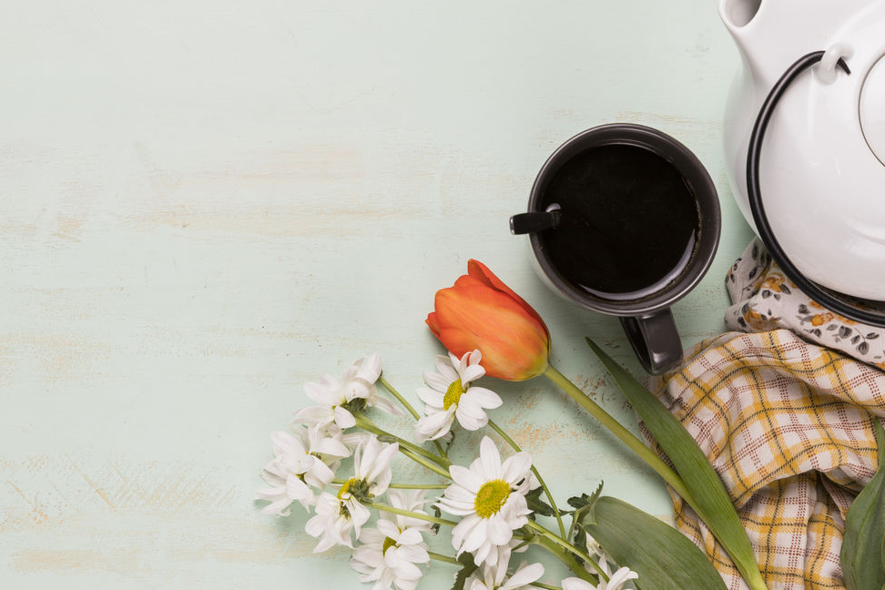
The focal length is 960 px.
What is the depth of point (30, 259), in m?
0.496
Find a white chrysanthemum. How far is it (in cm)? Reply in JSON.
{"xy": [487, 501], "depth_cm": 42.7}
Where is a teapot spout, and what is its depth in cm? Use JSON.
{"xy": [778, 25], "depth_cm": 38.4}
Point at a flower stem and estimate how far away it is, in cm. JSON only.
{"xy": [618, 431], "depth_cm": 46.6}
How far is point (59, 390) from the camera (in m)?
0.495
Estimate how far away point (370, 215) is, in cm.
49.5
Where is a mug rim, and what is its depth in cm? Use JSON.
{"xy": [691, 181], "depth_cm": 43.6}
